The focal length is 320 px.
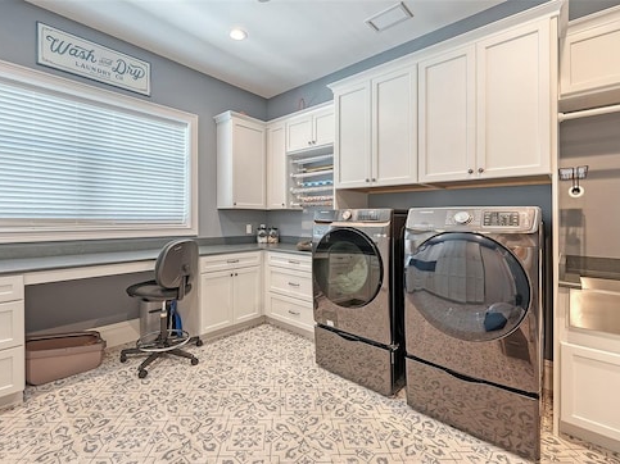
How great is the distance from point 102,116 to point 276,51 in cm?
173

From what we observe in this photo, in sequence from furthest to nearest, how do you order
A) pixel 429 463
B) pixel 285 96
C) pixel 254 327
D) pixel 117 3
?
pixel 285 96 > pixel 254 327 > pixel 117 3 > pixel 429 463

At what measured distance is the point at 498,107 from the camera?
1985 millimetres

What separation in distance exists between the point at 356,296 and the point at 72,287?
2.34 meters

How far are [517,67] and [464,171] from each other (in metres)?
0.65

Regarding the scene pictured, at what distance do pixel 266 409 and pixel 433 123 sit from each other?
7.22 feet

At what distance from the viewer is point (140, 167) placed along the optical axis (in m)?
3.10

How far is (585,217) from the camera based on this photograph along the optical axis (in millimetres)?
2094

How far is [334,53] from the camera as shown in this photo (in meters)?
3.11

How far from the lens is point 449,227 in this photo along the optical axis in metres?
1.77

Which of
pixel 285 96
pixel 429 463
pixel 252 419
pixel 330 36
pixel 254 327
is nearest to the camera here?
pixel 429 463

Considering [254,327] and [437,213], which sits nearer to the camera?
[437,213]

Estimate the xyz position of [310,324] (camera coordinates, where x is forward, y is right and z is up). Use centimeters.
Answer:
(303, -1, -89)

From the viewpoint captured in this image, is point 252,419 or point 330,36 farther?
point 330,36

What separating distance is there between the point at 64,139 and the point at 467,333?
10.9ft

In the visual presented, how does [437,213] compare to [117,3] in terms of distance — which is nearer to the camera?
[437,213]

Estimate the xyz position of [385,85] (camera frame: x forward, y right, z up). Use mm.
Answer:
(2467, 581, 1137)

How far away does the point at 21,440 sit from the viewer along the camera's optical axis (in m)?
1.62

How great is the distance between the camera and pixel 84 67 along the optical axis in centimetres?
264

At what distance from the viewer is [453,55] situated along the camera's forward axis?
2142mm

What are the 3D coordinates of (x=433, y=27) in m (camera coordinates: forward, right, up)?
(2.72, 1.04, 1.74)

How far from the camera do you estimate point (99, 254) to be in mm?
2660

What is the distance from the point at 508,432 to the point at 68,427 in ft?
7.74
